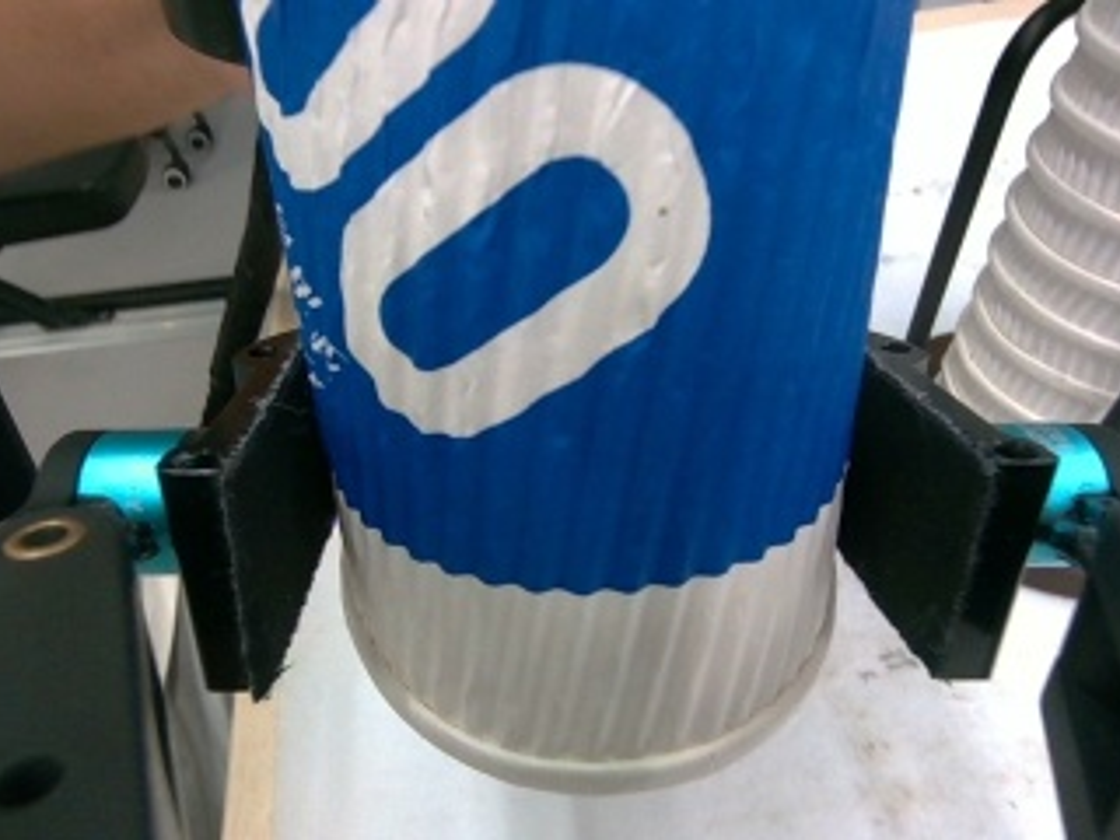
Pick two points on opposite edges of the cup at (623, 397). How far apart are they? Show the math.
Real size ≈ 5.5 cm
Edge pixels: (316, 397), (855, 397)
Apparent size = 855 − 316 = 539 px
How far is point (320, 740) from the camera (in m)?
0.197
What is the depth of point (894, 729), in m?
0.185
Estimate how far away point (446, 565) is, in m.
0.078
